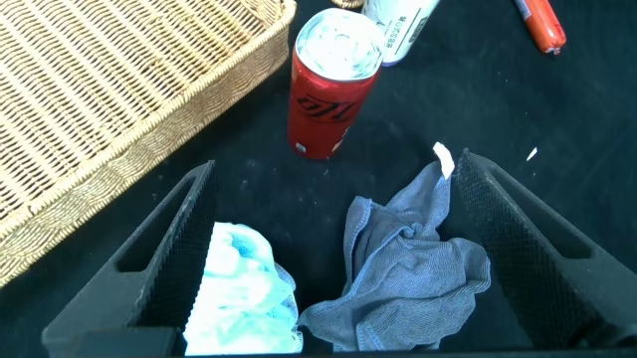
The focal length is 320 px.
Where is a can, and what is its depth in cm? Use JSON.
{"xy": [329, 85], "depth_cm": 19.3}
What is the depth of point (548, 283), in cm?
7.5
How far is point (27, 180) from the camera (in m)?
0.279
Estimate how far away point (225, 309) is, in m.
0.194
